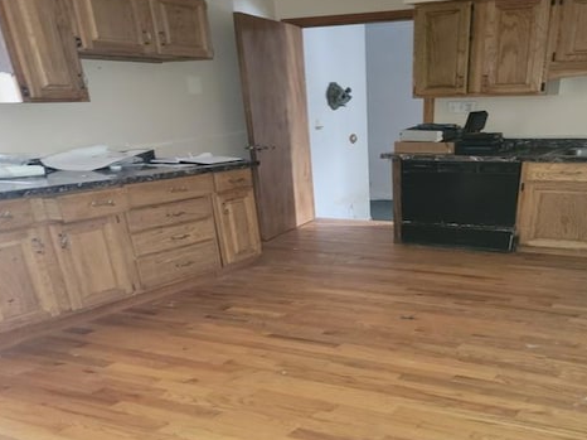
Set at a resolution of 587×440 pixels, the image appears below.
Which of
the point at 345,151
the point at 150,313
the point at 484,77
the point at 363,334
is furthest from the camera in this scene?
the point at 345,151

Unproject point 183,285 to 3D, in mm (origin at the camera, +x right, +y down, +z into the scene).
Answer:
(-755, 457, 3369)

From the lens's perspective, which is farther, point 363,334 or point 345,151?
point 345,151

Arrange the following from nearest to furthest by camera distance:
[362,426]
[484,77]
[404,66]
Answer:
[362,426] → [484,77] → [404,66]

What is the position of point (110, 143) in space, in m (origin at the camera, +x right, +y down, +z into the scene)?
(-1.29, -0.54, 3.55)

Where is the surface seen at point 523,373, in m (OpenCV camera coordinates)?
(1.03, 0.69, 2.03)

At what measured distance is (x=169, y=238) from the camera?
3.26 m

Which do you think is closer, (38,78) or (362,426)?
(362,426)

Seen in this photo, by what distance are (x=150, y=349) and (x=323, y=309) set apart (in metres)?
0.99

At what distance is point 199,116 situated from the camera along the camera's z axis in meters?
4.21

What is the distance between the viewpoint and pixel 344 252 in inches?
155

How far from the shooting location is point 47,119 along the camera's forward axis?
318 centimetres

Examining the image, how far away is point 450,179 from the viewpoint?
12.1 ft

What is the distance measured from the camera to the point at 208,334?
2.67 m

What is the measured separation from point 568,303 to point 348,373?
1503 millimetres

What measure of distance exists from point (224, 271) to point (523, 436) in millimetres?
2403

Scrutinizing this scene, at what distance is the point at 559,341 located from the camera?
228 cm

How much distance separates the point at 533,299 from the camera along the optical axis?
110 inches

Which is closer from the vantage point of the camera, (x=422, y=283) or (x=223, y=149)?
(x=422, y=283)

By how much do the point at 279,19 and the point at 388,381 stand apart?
3832 mm

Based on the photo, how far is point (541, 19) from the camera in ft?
11.2

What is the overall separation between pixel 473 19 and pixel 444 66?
0.38 metres

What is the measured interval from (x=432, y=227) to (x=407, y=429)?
2.34 m
